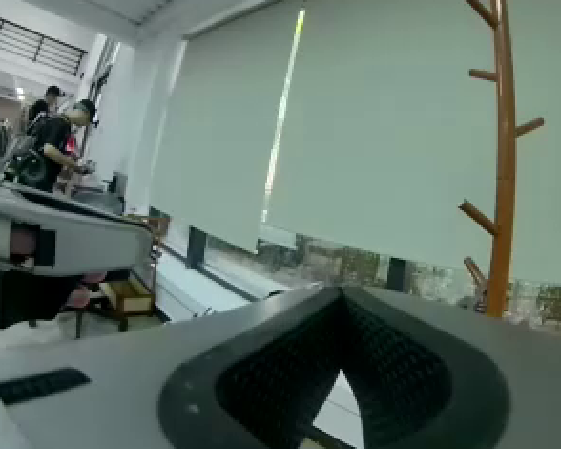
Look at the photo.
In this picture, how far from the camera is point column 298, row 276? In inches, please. 74.8 in or so.
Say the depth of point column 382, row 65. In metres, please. It's 1.257 m away.
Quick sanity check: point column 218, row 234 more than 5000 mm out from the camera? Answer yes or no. No.
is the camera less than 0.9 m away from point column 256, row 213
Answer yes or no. No.
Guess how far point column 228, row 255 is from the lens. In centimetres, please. 238.7 cm or so.
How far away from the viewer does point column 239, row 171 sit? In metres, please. 1.988 m, roughly.
